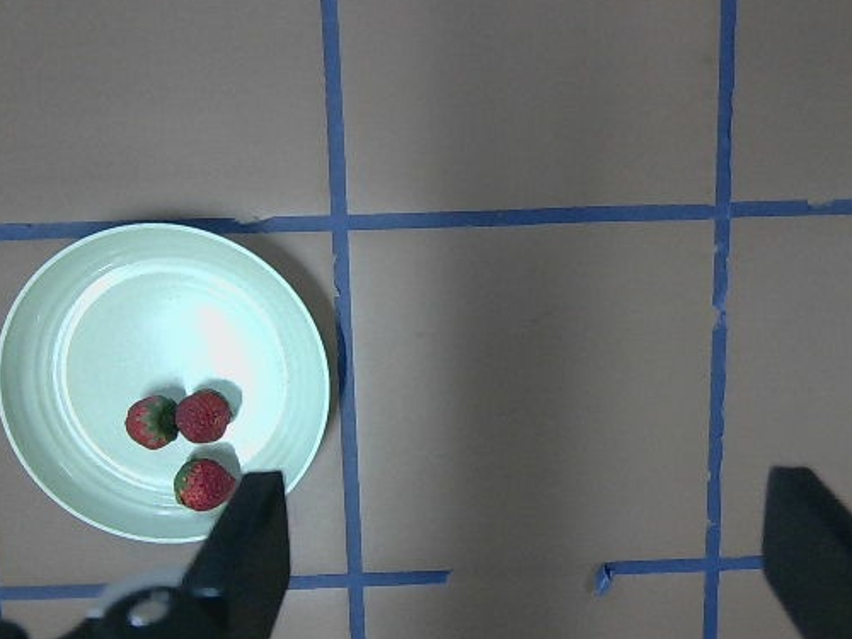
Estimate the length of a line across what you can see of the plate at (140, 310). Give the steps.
Real size ≈ 19.0 cm
Edges: (19, 456), (300, 302)
Size in the image = √((300 - 19)² + (456 - 302)²) = 320 px
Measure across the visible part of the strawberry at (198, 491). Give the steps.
Real size ≈ 2.9 cm
Edges: (188, 506), (217, 464)
Size in the image = √((217 - 188)² + (506 - 464)²) = 51 px
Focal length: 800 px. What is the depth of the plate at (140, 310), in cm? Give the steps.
Depth = focal length · real size / size in the image = 800 · 19.0 / 320 = 47.5 cm
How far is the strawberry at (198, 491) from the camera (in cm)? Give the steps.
Depth = focal length · real size / size in the image = 800 · 2.9 / 51 = 45.5 cm
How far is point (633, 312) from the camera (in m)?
0.499
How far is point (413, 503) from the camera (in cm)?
51.5
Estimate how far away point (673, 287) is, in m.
0.497
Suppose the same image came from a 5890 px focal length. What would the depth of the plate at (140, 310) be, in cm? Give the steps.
Depth = focal length · real size / size in the image = 5890 · 19.0 / 320 = 349.7 cm
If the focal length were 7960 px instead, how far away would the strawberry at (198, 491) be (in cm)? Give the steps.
Depth = focal length · real size / size in the image = 7960 · 2.9 / 51 = 452.6 cm
